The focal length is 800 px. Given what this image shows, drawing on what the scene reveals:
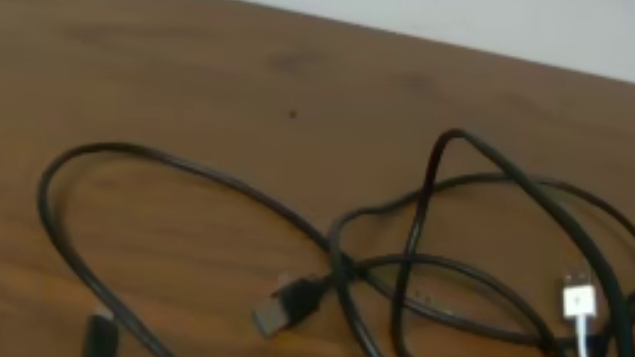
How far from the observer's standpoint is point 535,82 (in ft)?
1.96

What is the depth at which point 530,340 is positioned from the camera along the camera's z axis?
363mm

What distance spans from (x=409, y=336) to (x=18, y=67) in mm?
274

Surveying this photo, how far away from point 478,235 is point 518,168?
2.64 inches

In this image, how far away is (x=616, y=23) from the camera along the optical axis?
61.1cm

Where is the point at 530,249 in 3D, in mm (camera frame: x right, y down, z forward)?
(111, 37, 422)

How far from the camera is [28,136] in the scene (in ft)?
1.34

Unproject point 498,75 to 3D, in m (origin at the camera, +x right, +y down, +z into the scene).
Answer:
(0.135, -0.078, 0.595)

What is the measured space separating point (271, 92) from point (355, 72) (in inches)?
2.95

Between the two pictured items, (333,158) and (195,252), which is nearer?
(195,252)

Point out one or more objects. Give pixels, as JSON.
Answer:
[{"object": "black cables", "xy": [441, 299]}]

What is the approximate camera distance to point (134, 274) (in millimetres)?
346

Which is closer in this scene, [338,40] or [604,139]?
[604,139]

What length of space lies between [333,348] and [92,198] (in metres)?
0.14

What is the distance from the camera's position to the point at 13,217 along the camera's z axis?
358 mm

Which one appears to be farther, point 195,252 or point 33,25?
point 33,25

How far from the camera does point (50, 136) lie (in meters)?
0.41

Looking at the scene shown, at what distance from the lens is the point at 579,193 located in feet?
1.56
